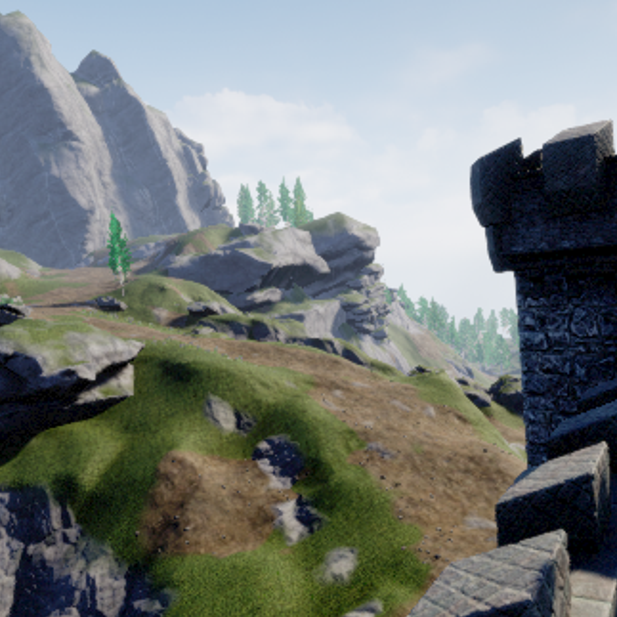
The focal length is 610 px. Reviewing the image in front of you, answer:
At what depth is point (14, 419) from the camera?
151 feet

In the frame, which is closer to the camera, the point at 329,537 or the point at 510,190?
the point at 510,190

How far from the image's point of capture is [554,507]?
7.14 meters

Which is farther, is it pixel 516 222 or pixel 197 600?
pixel 197 600

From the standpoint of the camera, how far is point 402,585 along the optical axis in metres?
28.4

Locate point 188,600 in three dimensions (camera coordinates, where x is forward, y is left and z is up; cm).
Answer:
(3052, 557, -1414)

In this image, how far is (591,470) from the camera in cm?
694

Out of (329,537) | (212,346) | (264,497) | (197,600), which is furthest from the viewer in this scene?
(212,346)

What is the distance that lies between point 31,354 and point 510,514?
4331 centimetres

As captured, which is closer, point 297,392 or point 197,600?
point 197,600

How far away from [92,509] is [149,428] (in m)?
7.25

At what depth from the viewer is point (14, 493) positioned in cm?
4096

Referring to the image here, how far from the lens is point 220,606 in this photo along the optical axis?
2959 cm

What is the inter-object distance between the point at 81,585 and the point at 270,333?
39.9 metres

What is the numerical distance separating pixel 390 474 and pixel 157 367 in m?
23.5

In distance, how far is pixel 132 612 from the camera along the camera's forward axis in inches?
1267

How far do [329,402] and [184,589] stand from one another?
20637 millimetres

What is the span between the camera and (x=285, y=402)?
48.5 metres

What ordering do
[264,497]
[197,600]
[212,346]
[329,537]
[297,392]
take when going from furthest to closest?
[212,346] > [297,392] > [264,497] > [329,537] > [197,600]

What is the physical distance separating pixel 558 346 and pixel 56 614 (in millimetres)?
31286

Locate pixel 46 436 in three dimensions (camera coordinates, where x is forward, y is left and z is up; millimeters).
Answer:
(45906, 18052, -9073)

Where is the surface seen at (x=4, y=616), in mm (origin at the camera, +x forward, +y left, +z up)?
(35847, 16256, -16847)

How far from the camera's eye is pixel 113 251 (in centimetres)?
7760
